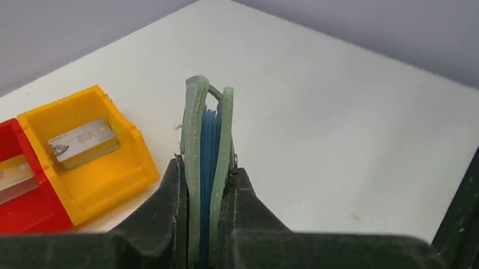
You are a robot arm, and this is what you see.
<question>Give me the range from the camera to the yellow bin near [87, 195].
A) 430 mm
B) 1505 mm
C) 230 mm
D) 805 mm</question>
<answer>A</answer>
<question>I'd like to know the width of the yellow bin near [87, 195].
A) 202 mm
B) 119 mm</question>
<answer>B</answer>
